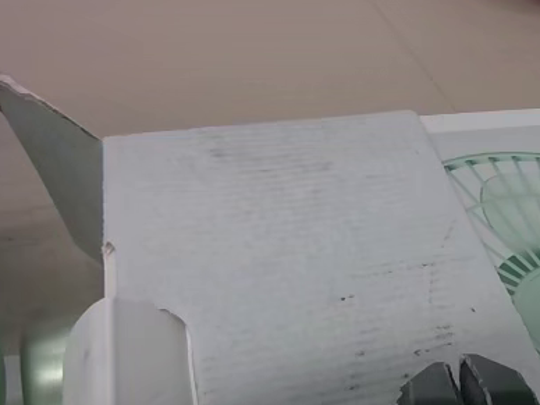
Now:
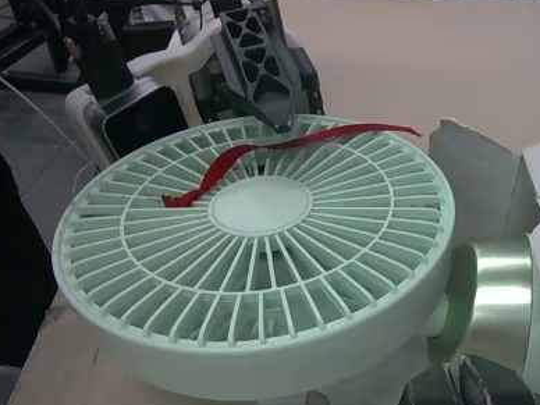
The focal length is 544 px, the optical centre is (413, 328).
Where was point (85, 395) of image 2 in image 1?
out of view
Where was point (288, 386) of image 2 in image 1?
out of view
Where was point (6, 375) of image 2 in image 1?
out of view
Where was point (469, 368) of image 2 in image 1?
on the gripper
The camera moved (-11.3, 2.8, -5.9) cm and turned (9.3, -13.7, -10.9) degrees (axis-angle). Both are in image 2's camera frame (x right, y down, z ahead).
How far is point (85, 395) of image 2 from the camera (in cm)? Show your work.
In image 1: out of view, so can't triangulate
Depth by eye ≈ 22.0 cm
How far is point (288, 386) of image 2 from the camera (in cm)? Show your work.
In image 1: out of view, so can't triangulate
Depth by eye ≈ 17.6 cm
